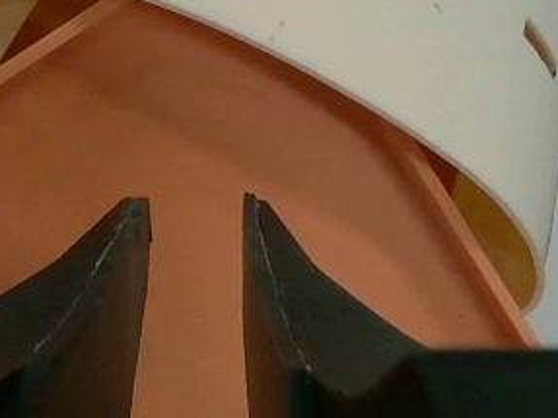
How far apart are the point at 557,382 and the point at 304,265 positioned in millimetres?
75

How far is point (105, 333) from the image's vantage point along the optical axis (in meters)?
0.103

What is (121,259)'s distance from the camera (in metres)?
0.116

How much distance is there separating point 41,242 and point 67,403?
0.525 feet

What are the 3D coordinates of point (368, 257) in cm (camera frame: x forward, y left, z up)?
(22.7, -2.6, -1.4)

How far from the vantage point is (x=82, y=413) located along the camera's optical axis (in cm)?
8.8

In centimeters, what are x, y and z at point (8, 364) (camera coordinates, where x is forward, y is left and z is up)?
(7.2, 2.5, -1.5)

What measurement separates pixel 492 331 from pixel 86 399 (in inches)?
6.14

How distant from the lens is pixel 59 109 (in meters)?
0.217

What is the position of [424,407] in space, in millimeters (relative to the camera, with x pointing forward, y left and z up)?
(36, -7, -9)

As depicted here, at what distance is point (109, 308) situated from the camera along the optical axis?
0.106 m

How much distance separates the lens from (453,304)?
0.225 meters

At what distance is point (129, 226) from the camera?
130 millimetres

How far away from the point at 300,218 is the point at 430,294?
0.043 metres

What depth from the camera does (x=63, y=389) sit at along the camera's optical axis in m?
0.078

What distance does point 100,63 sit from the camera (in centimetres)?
21.2
